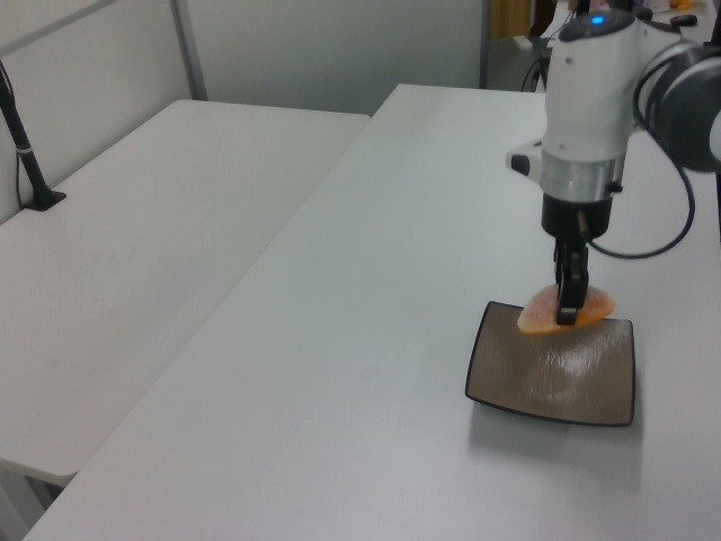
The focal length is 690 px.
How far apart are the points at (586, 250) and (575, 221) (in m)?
0.06
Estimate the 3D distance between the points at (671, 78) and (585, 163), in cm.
11.2
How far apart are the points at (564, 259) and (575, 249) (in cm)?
1.7
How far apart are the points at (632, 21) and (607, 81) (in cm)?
6.0
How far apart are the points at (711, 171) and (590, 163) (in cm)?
11.2
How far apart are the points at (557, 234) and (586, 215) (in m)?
0.04
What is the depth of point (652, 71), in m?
0.68
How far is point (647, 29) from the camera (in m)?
0.67
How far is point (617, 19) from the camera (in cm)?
65.7
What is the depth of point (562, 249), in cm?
80.7
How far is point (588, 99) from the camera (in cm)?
66.9
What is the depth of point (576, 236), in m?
0.77
